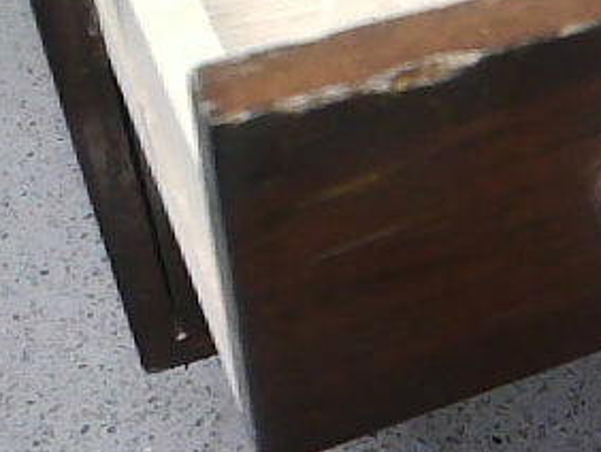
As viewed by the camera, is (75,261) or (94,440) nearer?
(94,440)

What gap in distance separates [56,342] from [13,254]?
41 millimetres

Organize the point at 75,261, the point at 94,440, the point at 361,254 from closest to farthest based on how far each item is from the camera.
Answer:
the point at 361,254, the point at 94,440, the point at 75,261

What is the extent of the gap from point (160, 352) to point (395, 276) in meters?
0.19

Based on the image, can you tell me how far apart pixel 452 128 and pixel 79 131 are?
0.472 feet

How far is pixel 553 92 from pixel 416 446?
0.19 metres

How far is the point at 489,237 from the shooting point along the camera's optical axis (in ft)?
0.46

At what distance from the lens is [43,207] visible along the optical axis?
1.215 feet

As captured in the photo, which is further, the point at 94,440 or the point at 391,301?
the point at 94,440

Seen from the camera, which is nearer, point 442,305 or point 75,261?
point 442,305

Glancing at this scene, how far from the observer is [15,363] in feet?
1.07

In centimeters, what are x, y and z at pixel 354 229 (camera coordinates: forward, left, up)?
(13.0, -0.7, 0.0)

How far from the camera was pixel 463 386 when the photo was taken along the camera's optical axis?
6.60 inches

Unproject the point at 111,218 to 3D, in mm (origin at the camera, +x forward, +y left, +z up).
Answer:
(272, 47, 2)

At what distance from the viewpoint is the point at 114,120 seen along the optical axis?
0.25 metres

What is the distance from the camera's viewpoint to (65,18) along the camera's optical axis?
0.23 meters

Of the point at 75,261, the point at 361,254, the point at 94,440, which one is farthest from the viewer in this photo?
the point at 75,261

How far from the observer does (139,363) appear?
0.33 metres

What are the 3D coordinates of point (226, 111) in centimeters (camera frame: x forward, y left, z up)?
(11.2, 0.7, 1.2)

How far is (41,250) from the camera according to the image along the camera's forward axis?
0.36 m

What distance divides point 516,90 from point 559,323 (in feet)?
0.18

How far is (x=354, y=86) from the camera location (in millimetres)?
114

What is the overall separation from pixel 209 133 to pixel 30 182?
0.918 ft
